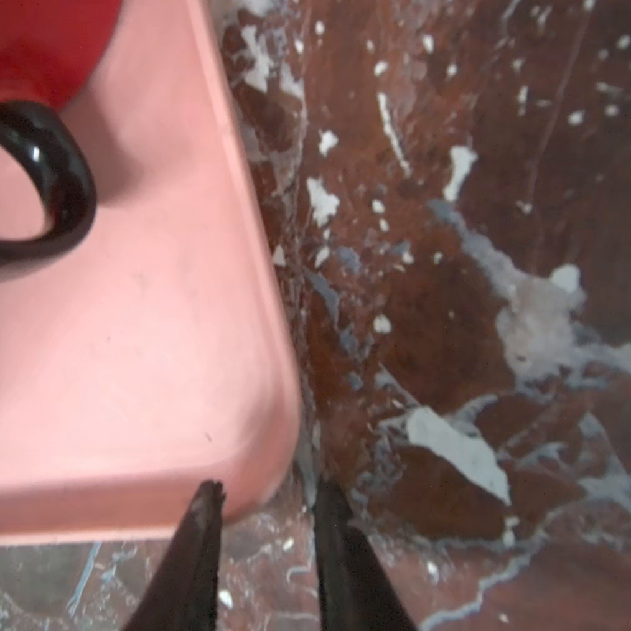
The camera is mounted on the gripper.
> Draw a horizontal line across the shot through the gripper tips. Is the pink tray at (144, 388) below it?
no
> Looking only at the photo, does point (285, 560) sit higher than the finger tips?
no
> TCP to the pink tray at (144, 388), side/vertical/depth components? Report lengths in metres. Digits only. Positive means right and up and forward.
(-0.030, 0.008, 0.025)
